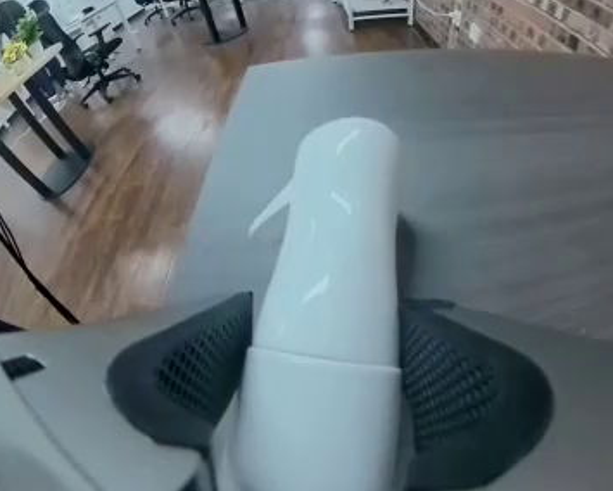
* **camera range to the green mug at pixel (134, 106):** Green mug not found
* **the white bottle at pixel (328, 248) camera depth:** 0.100 m
